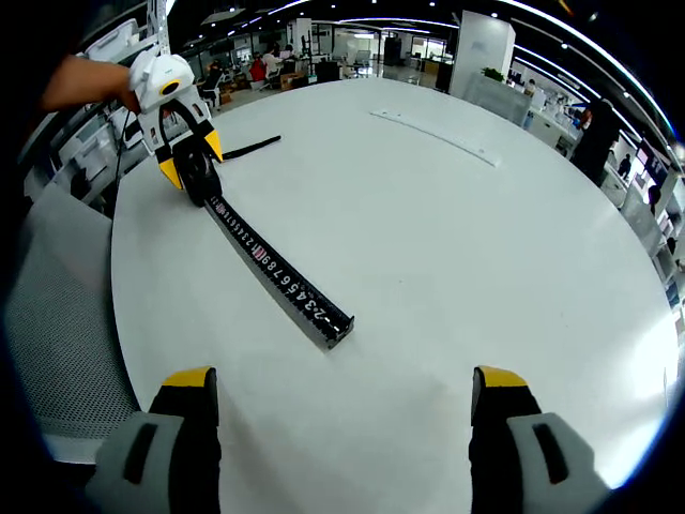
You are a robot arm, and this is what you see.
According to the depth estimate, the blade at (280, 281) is seven inches from the camera.
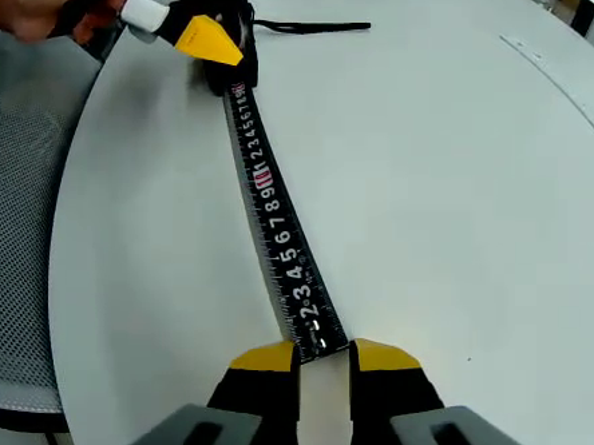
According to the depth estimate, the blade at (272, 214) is six inches from the camera.
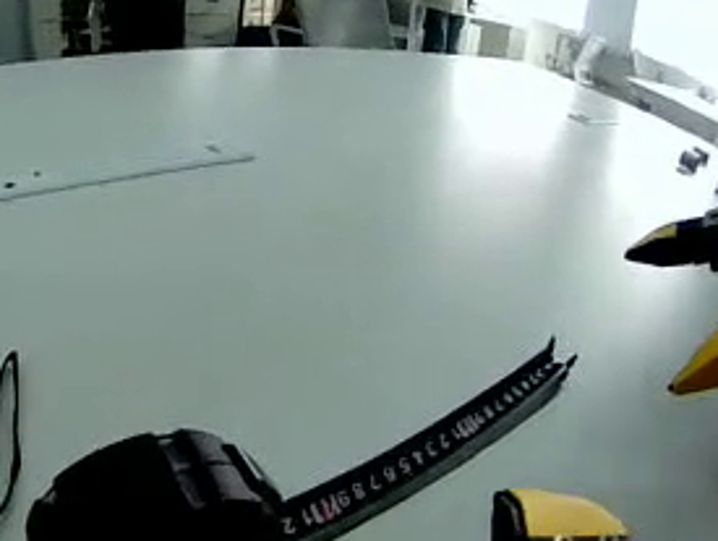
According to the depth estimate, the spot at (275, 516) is seven inches from the camera.
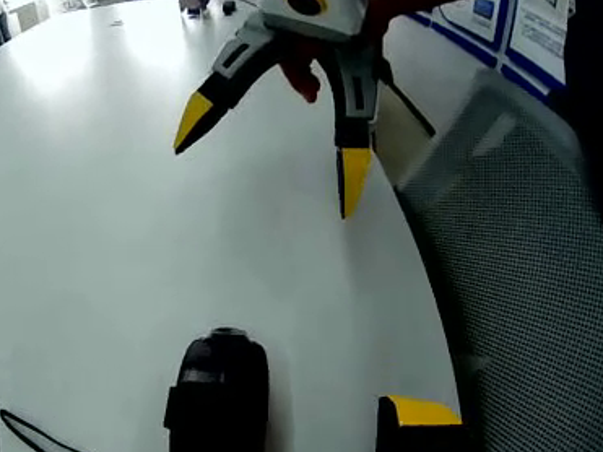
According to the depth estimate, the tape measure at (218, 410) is five inches from the camera.
